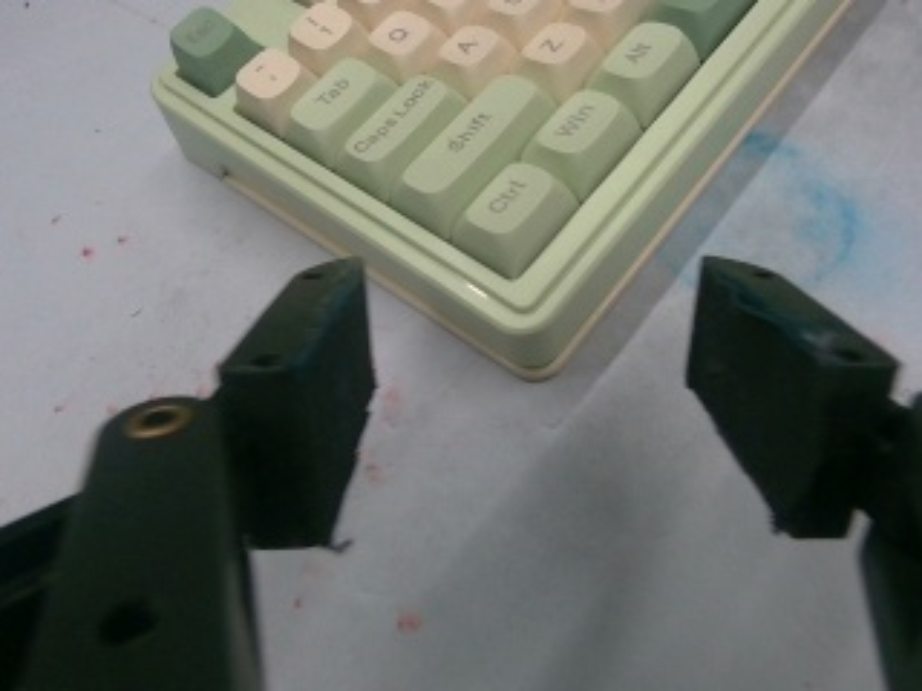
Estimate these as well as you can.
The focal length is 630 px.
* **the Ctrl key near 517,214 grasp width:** 0.9 inches.
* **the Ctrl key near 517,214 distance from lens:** 4.9 inches.
